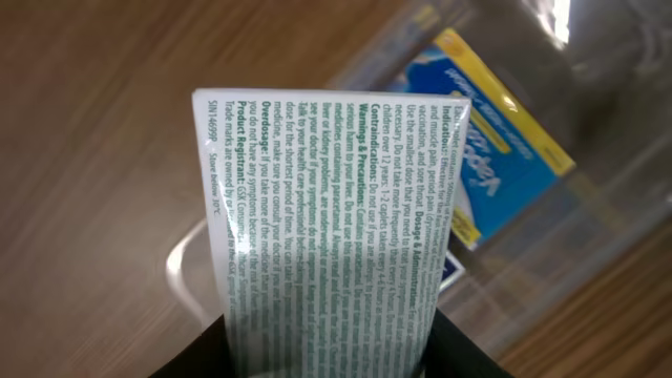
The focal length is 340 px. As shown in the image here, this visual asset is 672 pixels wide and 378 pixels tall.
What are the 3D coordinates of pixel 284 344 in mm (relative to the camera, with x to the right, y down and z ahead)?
(-12, 33, 73)

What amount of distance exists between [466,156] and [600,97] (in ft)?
0.368

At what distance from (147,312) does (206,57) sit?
0.670ft

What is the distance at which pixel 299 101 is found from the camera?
0.206 ft

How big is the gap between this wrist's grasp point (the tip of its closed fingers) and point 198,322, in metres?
0.215

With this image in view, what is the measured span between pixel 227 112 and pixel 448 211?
0.047m

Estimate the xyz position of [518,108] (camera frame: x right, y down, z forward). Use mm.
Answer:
(106, -48, 198)

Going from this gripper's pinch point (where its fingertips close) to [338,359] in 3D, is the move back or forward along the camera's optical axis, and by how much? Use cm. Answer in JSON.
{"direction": "back", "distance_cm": 2.0}

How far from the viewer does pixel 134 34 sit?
0.253 m

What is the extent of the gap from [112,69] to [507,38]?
287mm

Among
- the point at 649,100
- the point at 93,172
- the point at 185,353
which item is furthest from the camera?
the point at 93,172

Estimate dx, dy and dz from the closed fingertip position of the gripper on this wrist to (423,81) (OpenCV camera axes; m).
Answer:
(0.052, -0.098, 0.108)

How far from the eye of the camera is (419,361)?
0.076 meters

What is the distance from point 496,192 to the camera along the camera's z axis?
20.2 centimetres

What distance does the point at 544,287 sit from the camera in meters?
0.241

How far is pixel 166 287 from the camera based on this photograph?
0.876 ft

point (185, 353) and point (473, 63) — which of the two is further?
point (473, 63)

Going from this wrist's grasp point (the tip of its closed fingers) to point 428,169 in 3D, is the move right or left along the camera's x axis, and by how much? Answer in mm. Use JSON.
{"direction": "right", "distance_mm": 19}

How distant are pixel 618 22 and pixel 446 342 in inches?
10.49

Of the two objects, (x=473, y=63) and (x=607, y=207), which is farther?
(x=607, y=207)

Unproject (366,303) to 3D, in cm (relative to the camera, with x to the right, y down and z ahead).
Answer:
(0.6, 2.4, 7.2)

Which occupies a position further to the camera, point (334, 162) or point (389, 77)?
point (389, 77)

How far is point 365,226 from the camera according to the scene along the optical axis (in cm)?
6.8

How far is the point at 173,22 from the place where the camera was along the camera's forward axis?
0.818ft

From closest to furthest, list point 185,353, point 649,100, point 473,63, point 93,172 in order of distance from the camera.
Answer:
point 185,353 < point 473,63 < point 649,100 < point 93,172

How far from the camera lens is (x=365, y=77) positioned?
0.786 feet

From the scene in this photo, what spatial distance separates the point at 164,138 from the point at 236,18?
0.104 meters
